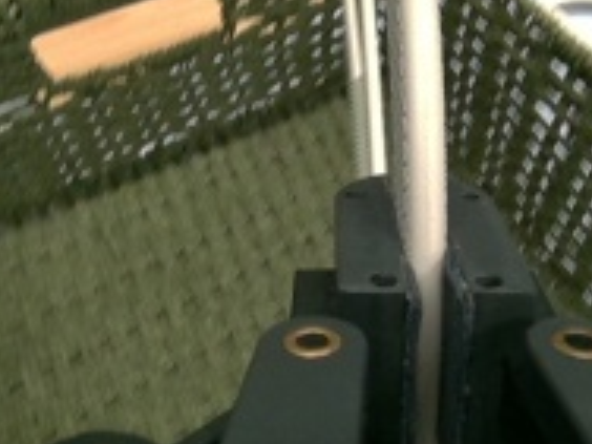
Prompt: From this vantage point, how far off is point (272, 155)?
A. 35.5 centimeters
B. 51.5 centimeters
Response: A.

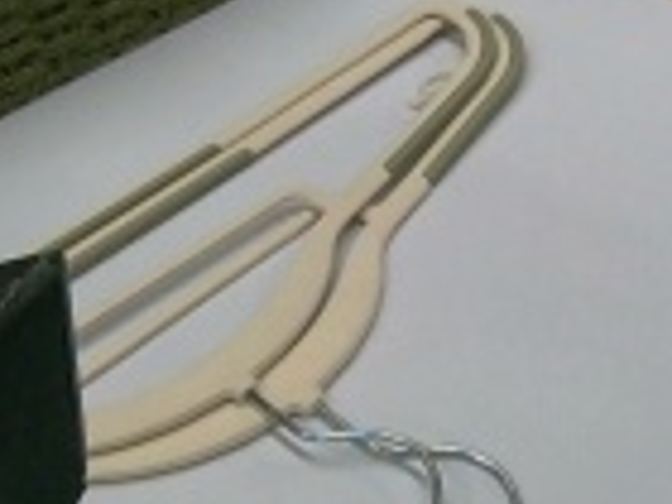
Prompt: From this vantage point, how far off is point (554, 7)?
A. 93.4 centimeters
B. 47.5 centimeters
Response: B.

